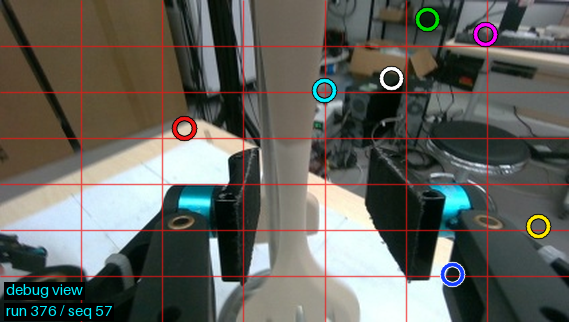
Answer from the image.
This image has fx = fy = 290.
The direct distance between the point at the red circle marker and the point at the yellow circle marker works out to 1.48 m.
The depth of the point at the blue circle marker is 0.07 m.
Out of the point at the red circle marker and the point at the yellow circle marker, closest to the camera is the point at the red circle marker.
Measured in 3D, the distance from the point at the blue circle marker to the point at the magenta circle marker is 1.67 m.
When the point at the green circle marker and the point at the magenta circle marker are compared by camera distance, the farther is the point at the green circle marker.
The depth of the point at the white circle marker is 1.74 m.
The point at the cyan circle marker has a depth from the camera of 2.54 m.
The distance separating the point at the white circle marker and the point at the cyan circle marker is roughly 0.86 m.
